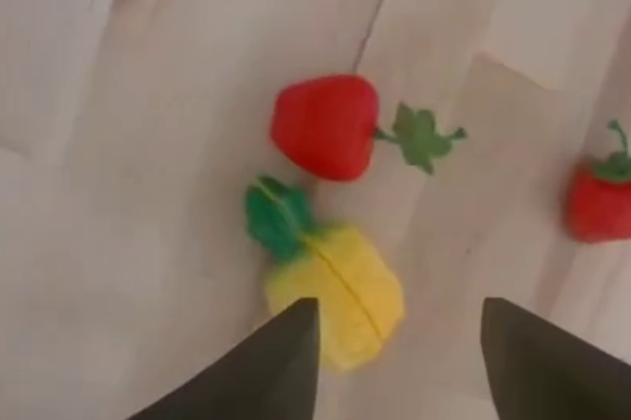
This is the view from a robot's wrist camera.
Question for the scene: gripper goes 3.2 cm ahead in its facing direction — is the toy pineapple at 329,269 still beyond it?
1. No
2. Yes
2.
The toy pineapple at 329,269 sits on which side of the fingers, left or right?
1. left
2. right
1.
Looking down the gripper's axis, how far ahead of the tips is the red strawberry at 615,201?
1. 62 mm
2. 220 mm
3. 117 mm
3.
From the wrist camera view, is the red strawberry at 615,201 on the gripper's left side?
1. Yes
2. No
2.
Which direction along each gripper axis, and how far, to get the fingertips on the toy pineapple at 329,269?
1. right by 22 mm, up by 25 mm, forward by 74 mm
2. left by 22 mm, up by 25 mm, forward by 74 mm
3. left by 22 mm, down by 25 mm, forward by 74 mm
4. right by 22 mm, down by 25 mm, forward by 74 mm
3.
